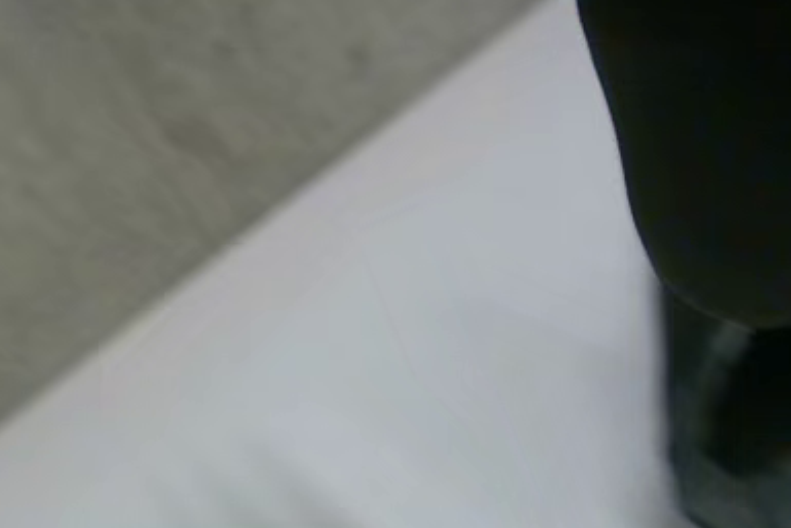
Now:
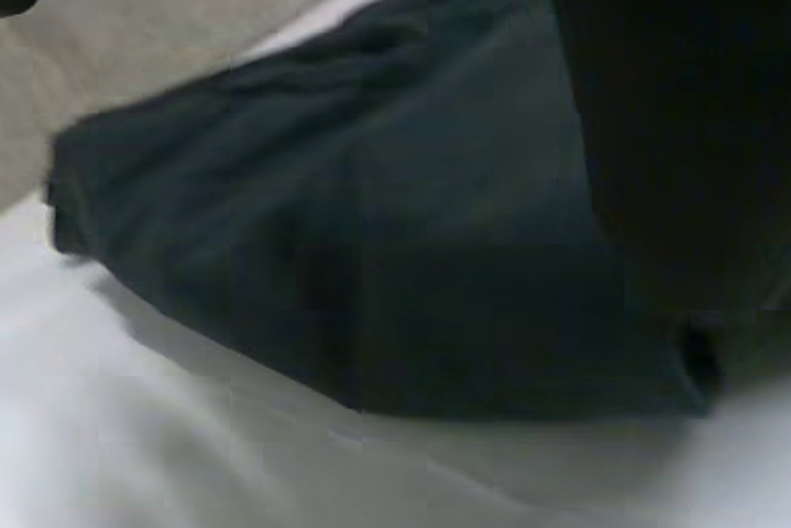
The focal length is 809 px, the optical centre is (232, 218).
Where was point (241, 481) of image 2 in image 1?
out of view
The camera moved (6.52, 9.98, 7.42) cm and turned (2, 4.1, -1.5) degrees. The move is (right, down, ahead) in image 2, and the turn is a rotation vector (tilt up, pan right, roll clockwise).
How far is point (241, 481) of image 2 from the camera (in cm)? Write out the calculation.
Match in image 1: out of view, so can't triangulate
Depth: about 27.7 cm
